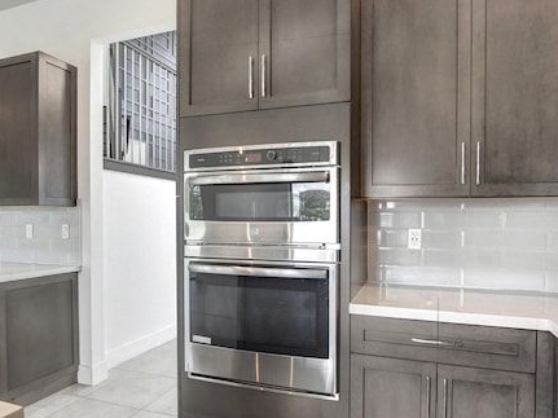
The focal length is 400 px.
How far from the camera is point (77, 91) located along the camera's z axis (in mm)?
3192

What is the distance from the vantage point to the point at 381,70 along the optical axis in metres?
1.91

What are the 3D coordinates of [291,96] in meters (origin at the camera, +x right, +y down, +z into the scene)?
(0.06, -0.53, 1.88)

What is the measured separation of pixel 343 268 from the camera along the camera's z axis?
177 centimetres

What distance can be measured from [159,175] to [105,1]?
1566 mm

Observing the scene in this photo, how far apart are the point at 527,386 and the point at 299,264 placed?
101 cm

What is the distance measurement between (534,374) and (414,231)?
2.94 feet

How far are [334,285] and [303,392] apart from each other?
51 cm

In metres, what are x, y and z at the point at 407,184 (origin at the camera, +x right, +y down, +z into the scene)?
(0.61, -0.12, 1.88)

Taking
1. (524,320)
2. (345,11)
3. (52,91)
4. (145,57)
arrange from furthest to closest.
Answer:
(145,57) > (52,91) > (345,11) > (524,320)

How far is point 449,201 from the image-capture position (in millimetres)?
2071

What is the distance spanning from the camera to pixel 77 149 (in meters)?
3.19

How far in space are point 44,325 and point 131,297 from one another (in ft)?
2.45

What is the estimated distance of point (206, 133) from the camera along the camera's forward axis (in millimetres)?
2067

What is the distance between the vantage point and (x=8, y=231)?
354 centimetres

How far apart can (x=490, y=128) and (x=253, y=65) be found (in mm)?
1153

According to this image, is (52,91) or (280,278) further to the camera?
(52,91)

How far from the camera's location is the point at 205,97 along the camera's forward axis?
6.84 feet

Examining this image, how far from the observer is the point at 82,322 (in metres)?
3.22

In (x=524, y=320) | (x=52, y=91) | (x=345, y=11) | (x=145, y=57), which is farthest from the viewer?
(x=145, y=57)

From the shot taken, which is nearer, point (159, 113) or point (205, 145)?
point (205, 145)

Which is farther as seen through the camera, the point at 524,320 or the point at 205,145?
the point at 205,145

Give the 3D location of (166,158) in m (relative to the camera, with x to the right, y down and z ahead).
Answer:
(-1.20, -0.55, 4.45)
